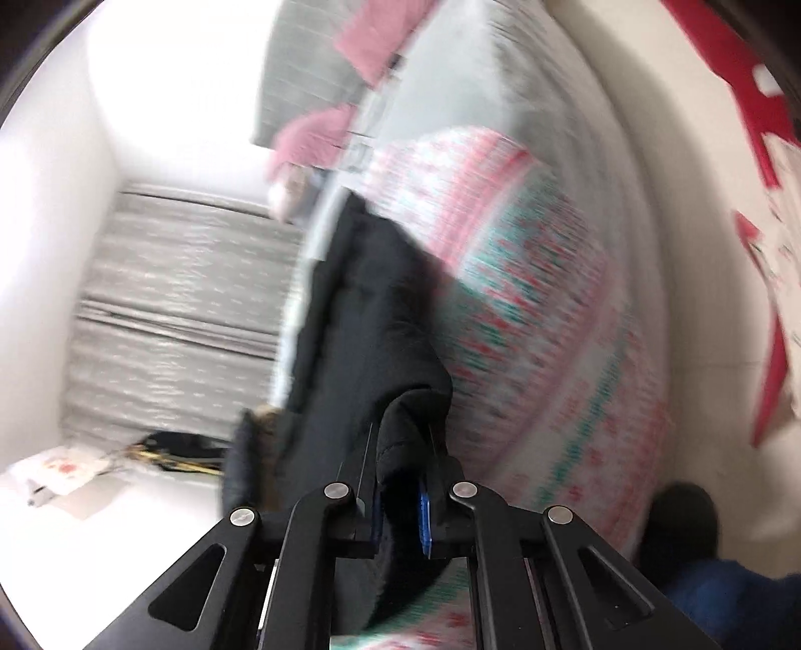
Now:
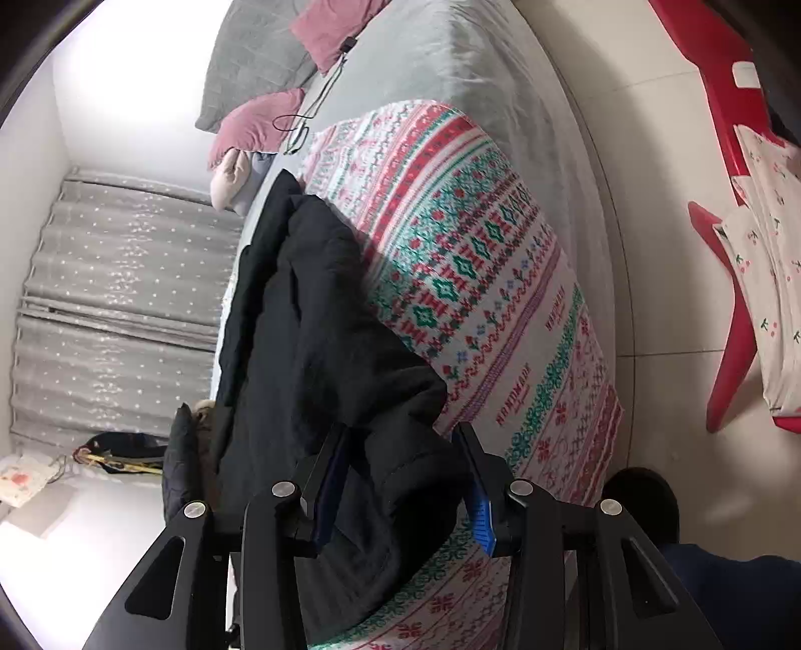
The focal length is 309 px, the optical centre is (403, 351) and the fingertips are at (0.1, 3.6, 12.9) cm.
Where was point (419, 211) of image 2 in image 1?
[485, 239]
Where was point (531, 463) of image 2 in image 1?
[582, 470]
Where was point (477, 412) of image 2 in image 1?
[539, 423]
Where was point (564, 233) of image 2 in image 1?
[616, 253]
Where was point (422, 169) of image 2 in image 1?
[484, 197]
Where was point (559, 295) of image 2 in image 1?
[612, 313]
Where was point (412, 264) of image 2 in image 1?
[480, 288]
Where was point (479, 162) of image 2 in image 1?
[536, 192]
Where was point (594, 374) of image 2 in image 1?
[645, 387]
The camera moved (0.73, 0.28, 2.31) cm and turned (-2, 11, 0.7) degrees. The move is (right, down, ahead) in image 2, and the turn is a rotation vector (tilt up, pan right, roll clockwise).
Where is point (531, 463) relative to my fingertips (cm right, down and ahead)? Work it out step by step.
Match in image 1: (582, 470)
Lens distortion: too large to triangulate
Depth ≈ 17.6 cm
Right of the camera ≈ 8.2 cm
Down from the camera ≈ 7.2 cm
Offset = (right, down, depth) − fingertips = (8.2, 7.2, 17.6) − (0.1, 3.6, 12.9) = (8.1, 3.6, 4.7) cm
Between the fingers? no
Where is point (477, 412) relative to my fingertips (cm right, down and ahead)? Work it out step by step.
Match in image 1: (539, 423)
Lens distortion: small
Corrected for the turn = (539, 423) rotated by (2, -11, -0.7) degrees = (473, 406)
Parallax in y = 406 − 412 = -6 px, too small to triangulate
Depth ≈ 15.7 cm
Right of the camera ≈ 3.9 cm
Down from the camera ≈ 3.2 cm
Offset = (right, down, depth) − fingertips = (3.9, 3.2, 15.7) − (0.1, 3.6, 12.9) = (3.8, -0.4, 2.8) cm
Between the fingers? no
